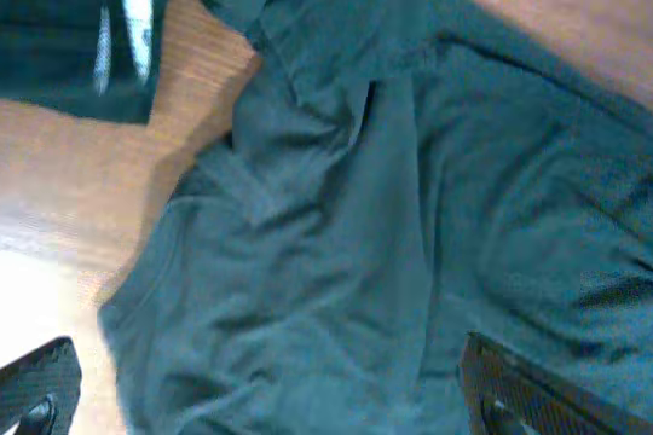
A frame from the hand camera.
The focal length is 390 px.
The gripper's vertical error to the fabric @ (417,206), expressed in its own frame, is 2.5 inches down.
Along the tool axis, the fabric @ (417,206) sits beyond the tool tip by 9.1 inches.
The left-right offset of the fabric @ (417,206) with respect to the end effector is 4.8 inches right.
